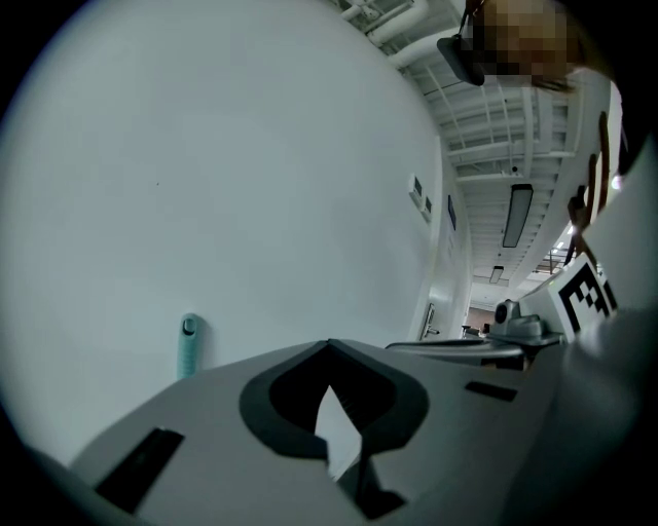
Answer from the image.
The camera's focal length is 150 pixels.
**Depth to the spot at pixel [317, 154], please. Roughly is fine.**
approx. 24 cm

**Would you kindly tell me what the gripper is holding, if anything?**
The gripper does not appear to be holding anything.

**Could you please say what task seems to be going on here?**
No clear task can be made out; the gripper is simply facing a plain white wall.

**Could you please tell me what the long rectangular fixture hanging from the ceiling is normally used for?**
Lighting the room

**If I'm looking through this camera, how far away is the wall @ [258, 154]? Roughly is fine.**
approx. 18 cm

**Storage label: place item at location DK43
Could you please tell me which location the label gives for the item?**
DK43

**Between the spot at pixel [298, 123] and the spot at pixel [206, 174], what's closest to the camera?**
the spot at pixel [206, 174]

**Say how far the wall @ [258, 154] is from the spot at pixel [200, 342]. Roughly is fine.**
approx. 27 cm

